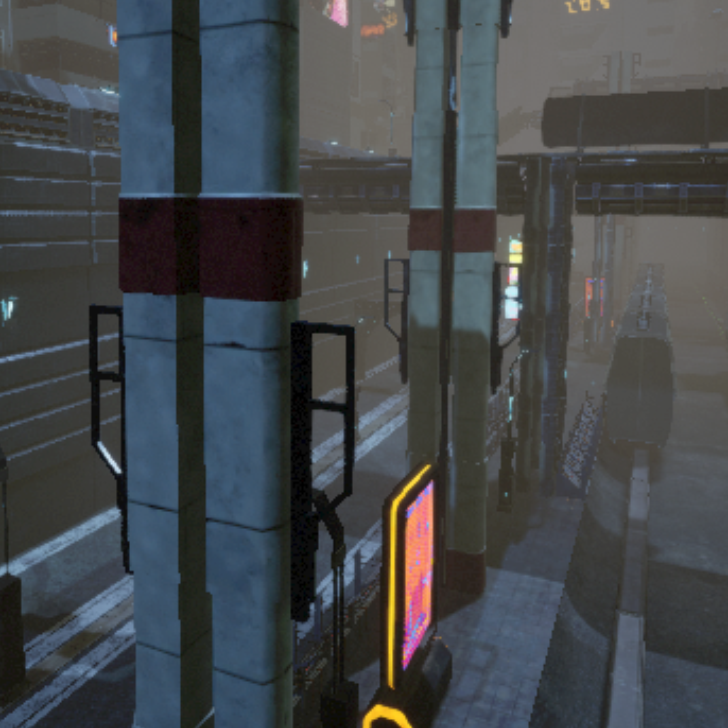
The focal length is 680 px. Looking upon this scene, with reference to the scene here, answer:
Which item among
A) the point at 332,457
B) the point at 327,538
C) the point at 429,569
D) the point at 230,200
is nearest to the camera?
the point at 230,200

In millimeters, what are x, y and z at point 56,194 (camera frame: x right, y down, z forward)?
(-9190, -5136, 19658)

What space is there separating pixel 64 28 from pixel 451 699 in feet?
103

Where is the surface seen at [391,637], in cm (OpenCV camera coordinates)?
(50, 491, 1324)

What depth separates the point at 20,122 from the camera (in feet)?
61.2

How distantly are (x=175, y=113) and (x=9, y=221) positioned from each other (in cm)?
1367

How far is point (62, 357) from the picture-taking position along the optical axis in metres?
20.8

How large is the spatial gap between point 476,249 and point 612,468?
17.2 m

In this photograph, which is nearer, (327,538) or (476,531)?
(476,531)

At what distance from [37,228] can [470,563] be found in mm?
15279

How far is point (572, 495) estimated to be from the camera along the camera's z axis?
2524 cm

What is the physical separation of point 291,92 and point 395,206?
1887 centimetres

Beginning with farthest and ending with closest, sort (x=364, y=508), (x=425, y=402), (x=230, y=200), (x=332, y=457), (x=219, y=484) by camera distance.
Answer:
(x=332, y=457), (x=364, y=508), (x=425, y=402), (x=219, y=484), (x=230, y=200)

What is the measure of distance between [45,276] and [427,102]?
485 inches

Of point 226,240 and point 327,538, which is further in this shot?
point 327,538

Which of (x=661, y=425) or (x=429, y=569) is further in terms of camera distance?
(x=661, y=425)

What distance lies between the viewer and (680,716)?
1650 cm

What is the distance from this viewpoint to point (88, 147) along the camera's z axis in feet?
69.0

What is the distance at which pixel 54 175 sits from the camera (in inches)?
770

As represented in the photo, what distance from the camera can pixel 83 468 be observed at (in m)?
22.6

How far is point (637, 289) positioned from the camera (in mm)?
52221

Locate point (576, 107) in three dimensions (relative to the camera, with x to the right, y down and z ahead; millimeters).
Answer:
(8776, -10711, 27038)

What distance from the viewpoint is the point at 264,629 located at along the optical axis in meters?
8.05
